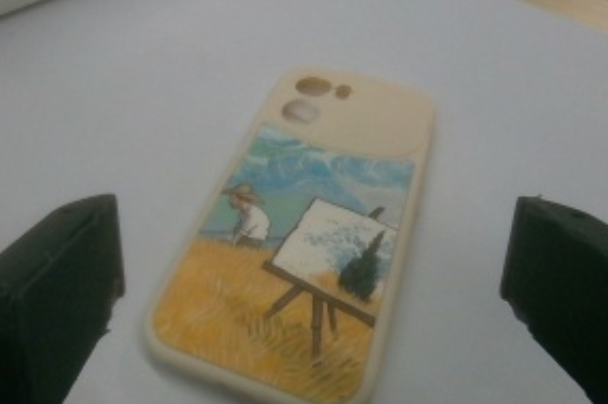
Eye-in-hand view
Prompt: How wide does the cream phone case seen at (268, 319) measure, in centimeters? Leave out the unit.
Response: 7.8

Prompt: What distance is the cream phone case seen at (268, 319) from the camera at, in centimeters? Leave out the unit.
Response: 15.4

